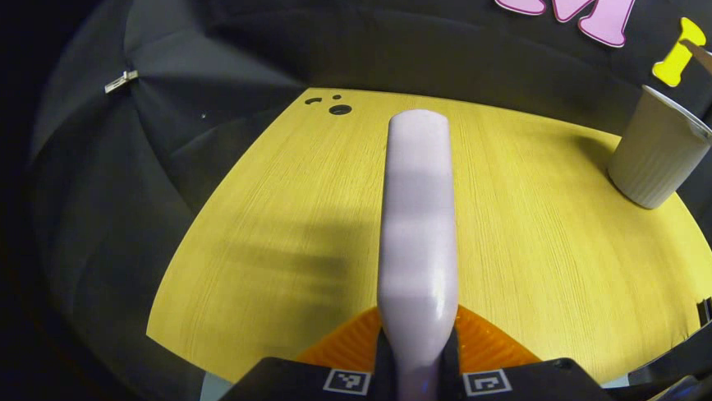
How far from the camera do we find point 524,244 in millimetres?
314

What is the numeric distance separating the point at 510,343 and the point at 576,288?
0.962 ft

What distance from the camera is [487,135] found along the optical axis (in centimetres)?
51.2

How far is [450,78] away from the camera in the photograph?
1.875 feet

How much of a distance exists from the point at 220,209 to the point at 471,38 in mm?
653

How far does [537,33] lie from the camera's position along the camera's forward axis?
376mm

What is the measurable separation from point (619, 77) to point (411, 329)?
0.838 metres

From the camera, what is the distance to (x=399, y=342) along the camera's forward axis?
97 millimetres

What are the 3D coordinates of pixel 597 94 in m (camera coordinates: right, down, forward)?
(0.647, -0.337, 0.434)

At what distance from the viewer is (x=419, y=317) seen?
9.8 centimetres

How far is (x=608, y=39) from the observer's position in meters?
0.285

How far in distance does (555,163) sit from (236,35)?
2.958 feet

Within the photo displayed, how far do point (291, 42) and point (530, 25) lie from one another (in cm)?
60.1

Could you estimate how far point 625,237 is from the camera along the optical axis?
0.278 m

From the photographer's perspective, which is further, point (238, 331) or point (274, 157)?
point (274, 157)

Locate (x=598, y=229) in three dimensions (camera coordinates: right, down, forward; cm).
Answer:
(40.6, 6.7, 30.5)

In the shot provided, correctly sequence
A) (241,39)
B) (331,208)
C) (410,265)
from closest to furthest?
(410,265), (331,208), (241,39)

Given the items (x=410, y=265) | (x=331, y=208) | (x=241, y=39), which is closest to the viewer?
(x=410, y=265)

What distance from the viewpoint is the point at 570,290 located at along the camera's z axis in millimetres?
247

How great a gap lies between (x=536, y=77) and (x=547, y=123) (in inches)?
6.24

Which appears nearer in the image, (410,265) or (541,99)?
(410,265)

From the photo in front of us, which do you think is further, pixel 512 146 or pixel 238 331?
pixel 512 146

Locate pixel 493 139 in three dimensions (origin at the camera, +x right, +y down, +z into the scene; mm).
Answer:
(297, -152, 501)
